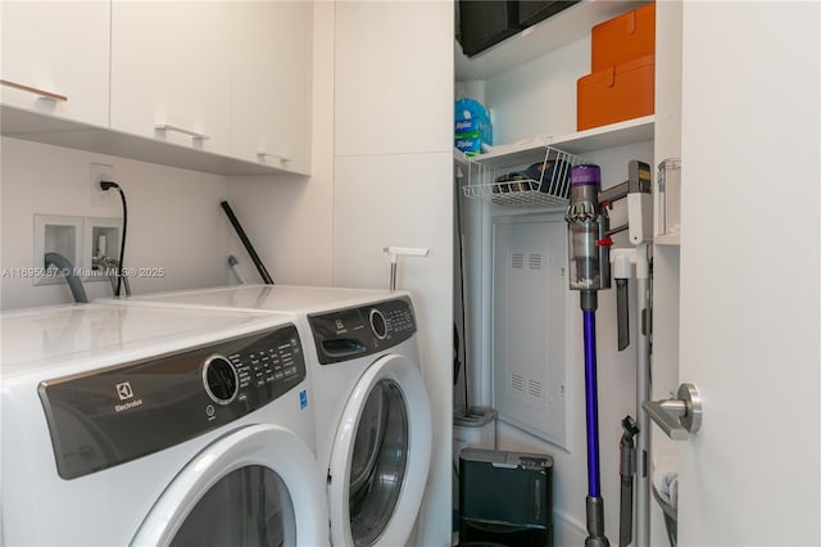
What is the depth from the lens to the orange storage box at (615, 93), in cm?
160.0
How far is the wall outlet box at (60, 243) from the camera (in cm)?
145.8
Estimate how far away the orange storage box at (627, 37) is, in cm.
160.2
